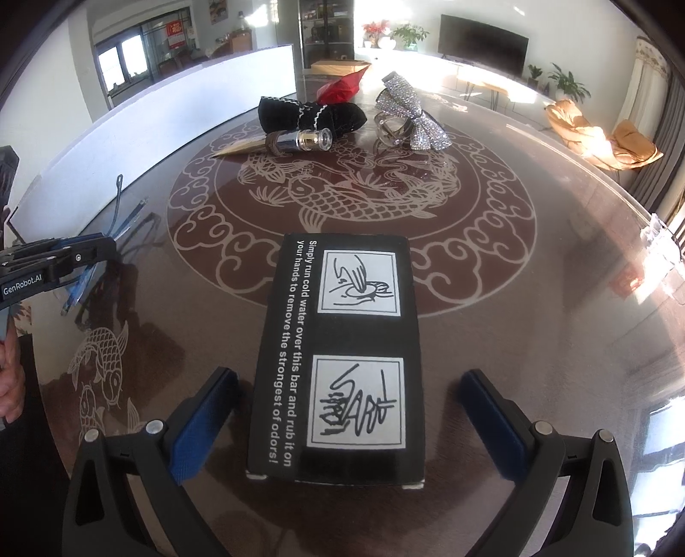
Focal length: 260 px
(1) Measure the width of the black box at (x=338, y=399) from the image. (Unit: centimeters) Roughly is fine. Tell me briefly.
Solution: The width of the black box at (x=338, y=399) is 6 centimeters.
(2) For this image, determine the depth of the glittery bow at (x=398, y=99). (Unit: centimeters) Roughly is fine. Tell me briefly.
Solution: The glittery bow at (x=398, y=99) sits 18 centimeters from the camera.
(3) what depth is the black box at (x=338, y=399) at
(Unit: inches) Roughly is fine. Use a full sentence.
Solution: Relative to the camera, the black box at (x=338, y=399) sits at a depth of 3 inches.
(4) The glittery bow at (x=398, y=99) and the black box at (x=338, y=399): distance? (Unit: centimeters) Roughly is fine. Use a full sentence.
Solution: In the real scene, the glittery bow at (x=398, y=99) and the black box at (x=338, y=399) are separated by 24 centimeters, point to point.
